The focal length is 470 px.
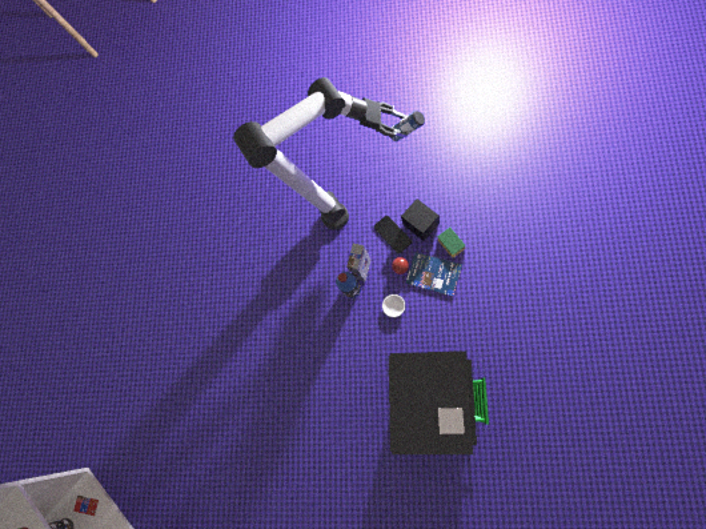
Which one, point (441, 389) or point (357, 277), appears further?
point (357, 277)

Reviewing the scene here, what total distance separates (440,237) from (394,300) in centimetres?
28.1

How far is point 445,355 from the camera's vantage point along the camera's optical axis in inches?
45.34

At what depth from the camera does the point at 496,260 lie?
1697 mm

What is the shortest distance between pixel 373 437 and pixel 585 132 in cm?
136.6

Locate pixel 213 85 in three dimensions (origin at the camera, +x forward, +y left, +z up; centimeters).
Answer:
(213.1, 60.8, 78.3)

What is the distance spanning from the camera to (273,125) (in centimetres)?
125.6

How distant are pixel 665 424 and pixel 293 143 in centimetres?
167.7

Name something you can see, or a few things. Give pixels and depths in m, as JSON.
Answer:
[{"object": "phone", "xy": [392, 233], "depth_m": 1.787}, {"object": "box", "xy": [358, 261], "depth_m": 1.599}, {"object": "book", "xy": [433, 273], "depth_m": 1.714}, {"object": "sponge", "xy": [450, 241], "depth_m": 1.706}]

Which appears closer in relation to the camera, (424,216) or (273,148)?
(273,148)

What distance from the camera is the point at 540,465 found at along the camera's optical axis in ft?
4.89

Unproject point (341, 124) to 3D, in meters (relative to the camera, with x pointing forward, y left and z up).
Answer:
(1.964, 0.044, 0.573)

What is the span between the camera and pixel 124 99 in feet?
7.21

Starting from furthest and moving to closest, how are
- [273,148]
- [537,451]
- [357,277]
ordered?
[357,277] → [537,451] → [273,148]

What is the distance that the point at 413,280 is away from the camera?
5.646ft

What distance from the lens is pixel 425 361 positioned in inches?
45.53

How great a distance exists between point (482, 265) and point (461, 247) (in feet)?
0.34

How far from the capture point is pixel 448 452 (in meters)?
1.09
